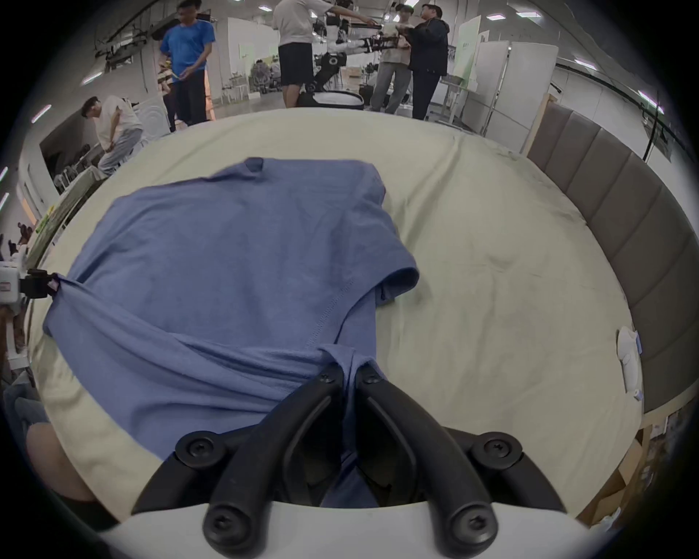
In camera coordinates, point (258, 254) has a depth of 6.5 inches.
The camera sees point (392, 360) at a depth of 5.6 inches.
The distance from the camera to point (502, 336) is 6.1 inches.
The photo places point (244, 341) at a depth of 4.9 inches.
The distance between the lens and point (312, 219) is 7.3 inches.
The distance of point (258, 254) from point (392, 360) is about 5.4 inches.
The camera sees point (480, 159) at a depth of 16.7 inches.
